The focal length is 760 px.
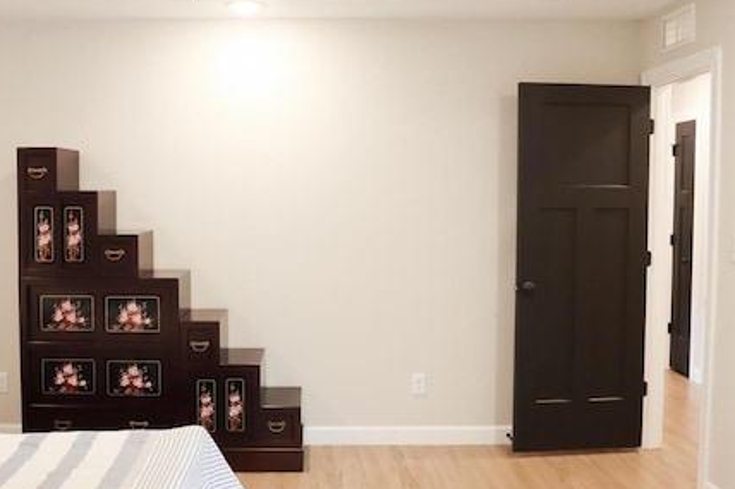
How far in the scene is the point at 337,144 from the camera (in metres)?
4.35

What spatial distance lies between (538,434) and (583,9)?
2.33 m

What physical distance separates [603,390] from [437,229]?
1.29 metres

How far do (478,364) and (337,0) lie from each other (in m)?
2.20

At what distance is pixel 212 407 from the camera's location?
13.0 ft

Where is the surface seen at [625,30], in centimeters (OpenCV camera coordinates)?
(147, -123, 444)

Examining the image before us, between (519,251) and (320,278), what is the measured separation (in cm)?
113

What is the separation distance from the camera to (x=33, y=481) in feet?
7.29

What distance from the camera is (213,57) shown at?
426cm

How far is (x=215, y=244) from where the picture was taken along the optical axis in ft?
14.2

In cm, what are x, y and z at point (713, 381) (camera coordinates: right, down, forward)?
(158, 63, 360)

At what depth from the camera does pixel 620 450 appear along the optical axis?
4.37m

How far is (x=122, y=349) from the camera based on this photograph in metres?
3.91

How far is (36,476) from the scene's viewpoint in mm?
2264

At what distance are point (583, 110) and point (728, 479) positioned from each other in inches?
77.7

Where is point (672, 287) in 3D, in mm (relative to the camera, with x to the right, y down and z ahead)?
(2446, 346, 6305)

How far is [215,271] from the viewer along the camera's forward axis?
434 cm

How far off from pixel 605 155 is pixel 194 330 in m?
2.43
